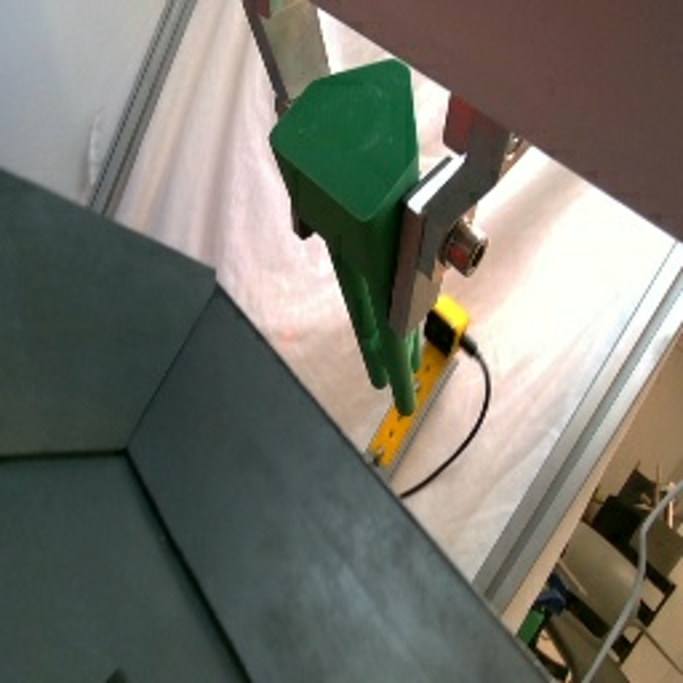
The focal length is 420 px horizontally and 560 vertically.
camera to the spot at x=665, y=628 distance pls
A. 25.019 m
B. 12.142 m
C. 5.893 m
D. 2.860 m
D
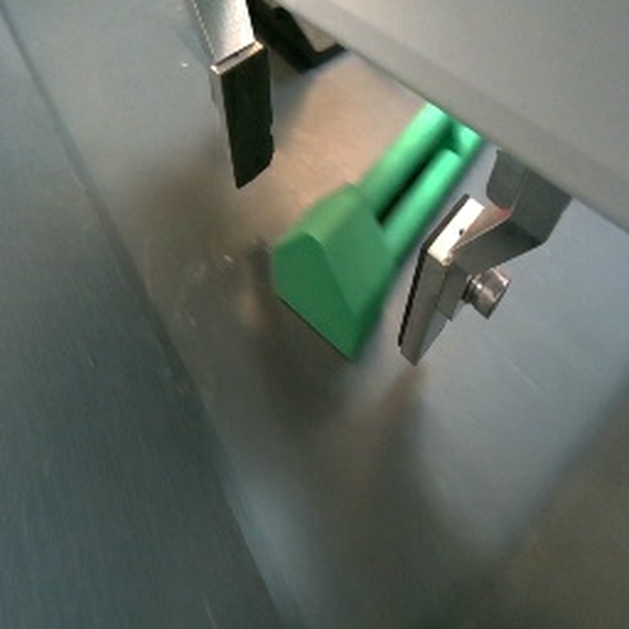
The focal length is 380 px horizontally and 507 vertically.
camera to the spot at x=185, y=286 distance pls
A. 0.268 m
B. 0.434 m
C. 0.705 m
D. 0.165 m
D
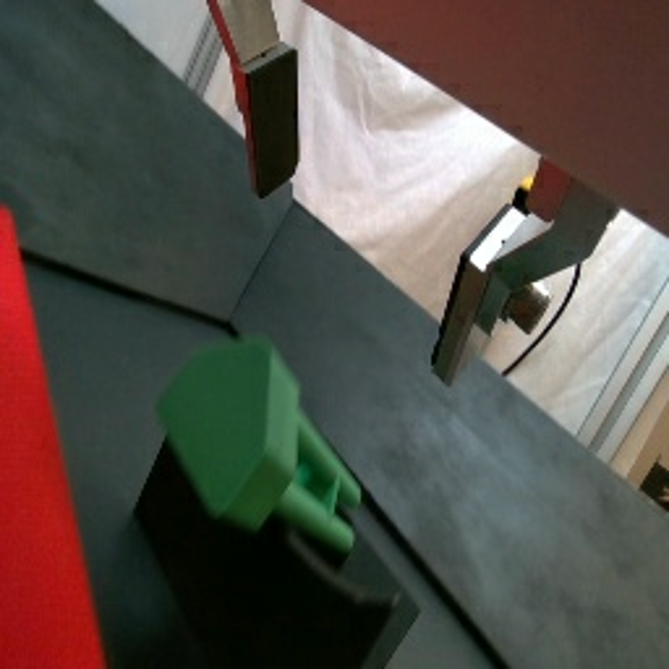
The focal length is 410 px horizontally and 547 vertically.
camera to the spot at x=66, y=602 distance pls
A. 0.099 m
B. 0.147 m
A
